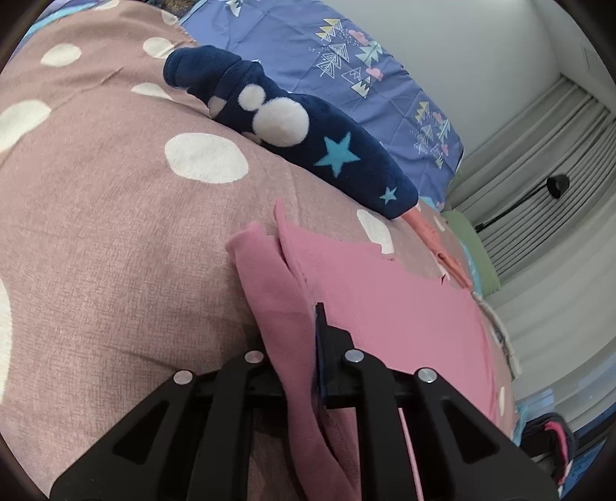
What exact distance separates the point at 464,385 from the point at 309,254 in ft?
0.840

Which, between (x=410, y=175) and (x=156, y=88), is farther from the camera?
(x=410, y=175)

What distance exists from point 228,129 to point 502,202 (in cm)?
161.3

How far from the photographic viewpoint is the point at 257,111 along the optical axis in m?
0.218

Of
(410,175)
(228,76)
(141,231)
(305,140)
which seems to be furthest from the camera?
(410,175)

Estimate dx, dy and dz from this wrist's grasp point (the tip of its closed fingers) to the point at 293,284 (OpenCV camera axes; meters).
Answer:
(-0.005, -0.020, -0.025)

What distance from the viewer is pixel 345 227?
21.8 centimetres

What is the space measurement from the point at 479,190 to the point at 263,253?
1678 millimetres

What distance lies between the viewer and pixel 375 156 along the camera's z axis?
282 mm

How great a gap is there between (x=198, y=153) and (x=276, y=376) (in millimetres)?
153

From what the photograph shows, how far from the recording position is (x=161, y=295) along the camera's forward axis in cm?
8.6

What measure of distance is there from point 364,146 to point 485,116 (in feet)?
5.222

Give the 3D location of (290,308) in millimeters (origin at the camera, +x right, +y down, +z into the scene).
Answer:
(-6, 24, 98)

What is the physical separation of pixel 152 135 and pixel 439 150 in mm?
1301

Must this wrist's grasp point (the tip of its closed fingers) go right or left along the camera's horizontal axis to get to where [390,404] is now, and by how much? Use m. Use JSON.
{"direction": "right", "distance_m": 0.024}

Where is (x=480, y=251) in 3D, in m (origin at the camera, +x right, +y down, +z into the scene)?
(0.945, 0.005, 1.024)

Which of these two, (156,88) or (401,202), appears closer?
(156,88)

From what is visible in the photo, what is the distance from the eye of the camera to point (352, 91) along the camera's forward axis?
75.8 centimetres

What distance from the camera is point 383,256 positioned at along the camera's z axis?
231 millimetres

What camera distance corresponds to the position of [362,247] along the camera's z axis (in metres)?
0.208

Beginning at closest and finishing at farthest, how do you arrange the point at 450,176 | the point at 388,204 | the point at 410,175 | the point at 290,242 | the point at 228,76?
the point at 290,242
the point at 228,76
the point at 388,204
the point at 410,175
the point at 450,176

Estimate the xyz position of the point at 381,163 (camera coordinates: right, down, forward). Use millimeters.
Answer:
(101, -115, 288)

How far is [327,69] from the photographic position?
68.6cm

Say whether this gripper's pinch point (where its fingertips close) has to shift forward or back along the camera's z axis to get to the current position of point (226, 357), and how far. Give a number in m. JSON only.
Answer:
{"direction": "back", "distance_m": 0.041}

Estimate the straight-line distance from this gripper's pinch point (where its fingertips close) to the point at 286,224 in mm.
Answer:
59

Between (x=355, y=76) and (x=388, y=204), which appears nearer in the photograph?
(x=388, y=204)

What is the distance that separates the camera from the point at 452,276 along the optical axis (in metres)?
0.421
